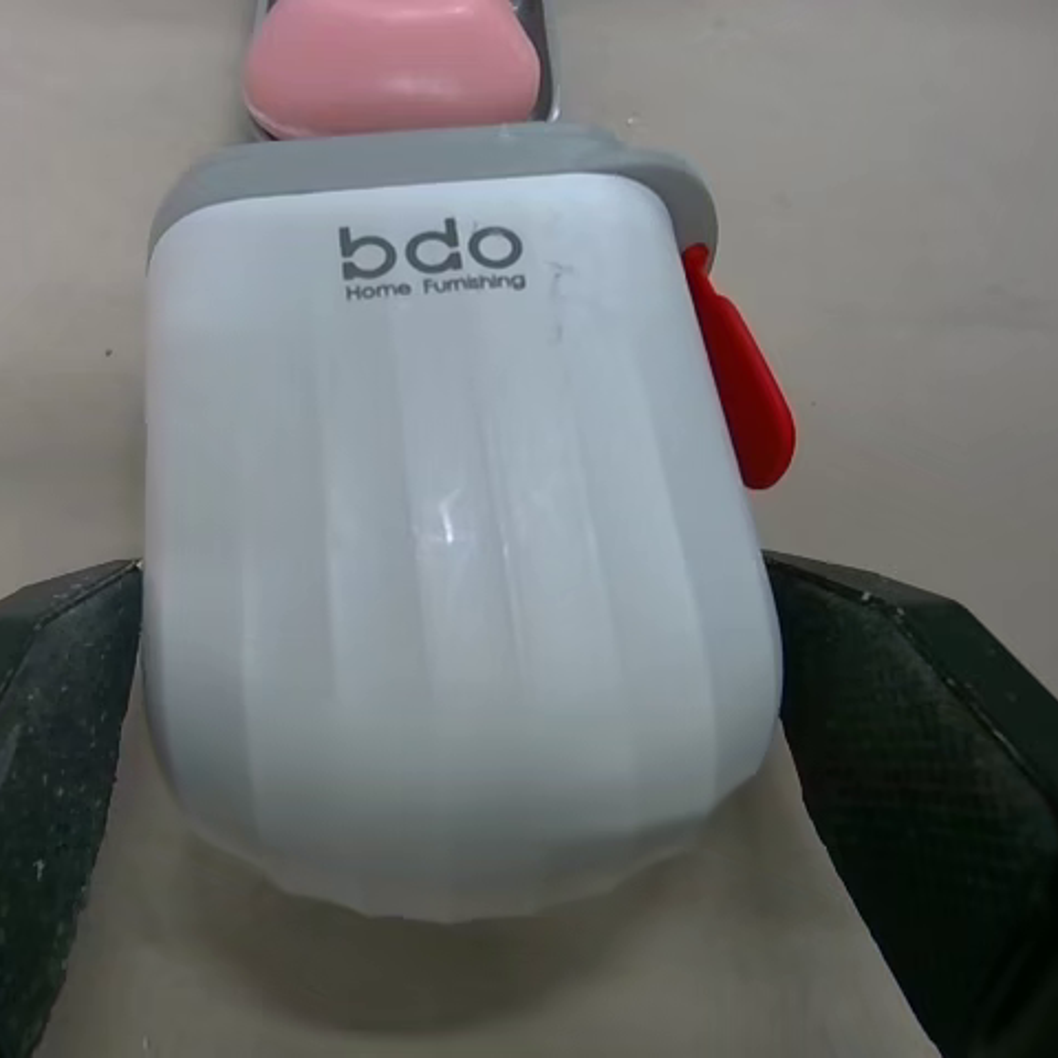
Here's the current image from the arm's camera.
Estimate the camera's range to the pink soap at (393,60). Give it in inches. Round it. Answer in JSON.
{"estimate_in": 5}
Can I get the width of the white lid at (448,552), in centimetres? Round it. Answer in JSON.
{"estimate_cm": 6}
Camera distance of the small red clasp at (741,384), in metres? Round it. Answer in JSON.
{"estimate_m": 0.10}
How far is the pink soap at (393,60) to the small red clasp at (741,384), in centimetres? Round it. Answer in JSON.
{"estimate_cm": 7}
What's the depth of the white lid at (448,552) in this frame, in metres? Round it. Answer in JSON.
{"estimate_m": 0.08}
